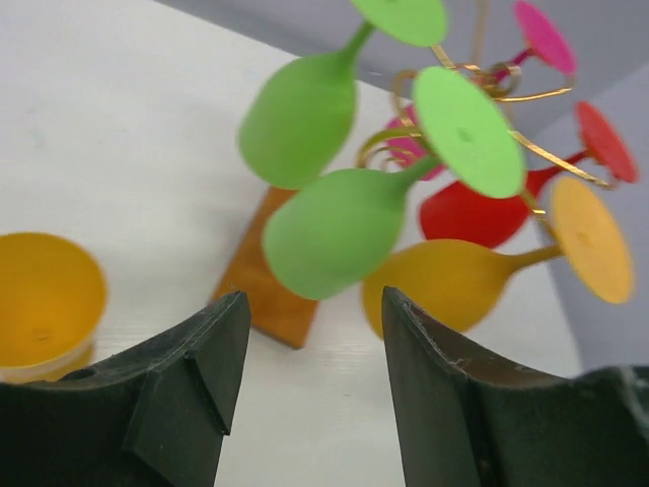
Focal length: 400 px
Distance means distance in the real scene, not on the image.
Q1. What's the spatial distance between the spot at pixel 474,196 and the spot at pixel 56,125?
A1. 45.0 cm or so.

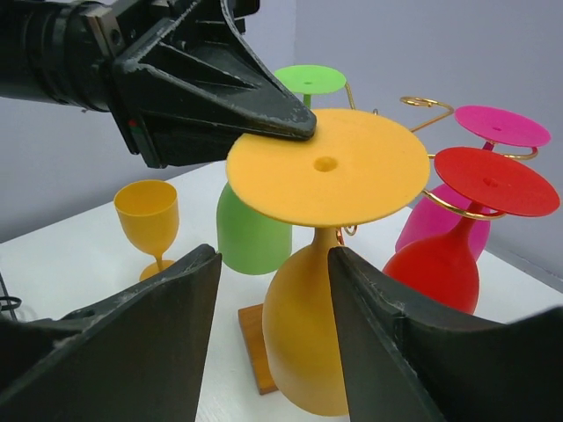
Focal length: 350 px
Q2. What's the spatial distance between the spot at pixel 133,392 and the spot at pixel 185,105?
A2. 11.4 cm or so.

